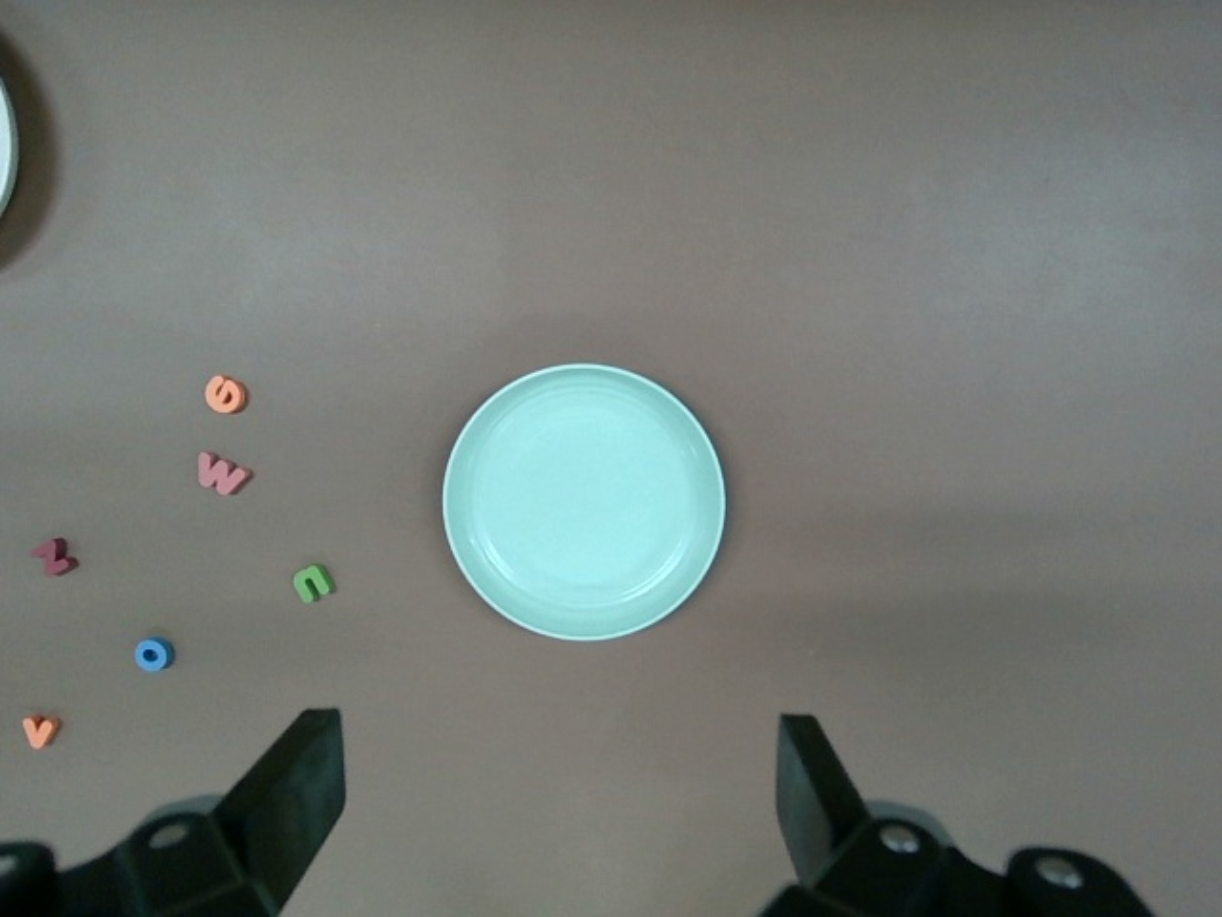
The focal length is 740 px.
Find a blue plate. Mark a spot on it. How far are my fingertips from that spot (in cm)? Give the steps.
Where the fingertips would meet: pixel (567, 730), depth ≈ 16.4 cm
Blue plate: pixel (583, 501), depth ≈ 54.0 cm
Forward = object depth − fingertip depth = 54.0 − 16.4 = 37.6 cm
Right of the fingertips ≈ -1.3 cm
Down from the fingertips ≈ -3.1 cm
Straight-line distance = √(forward² + right² + down²) = √(37.6² + (-1.3)² + (-3.1)²) = 37.7 cm
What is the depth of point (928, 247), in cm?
51.4
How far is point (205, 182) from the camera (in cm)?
51.7
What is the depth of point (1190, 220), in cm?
50.9
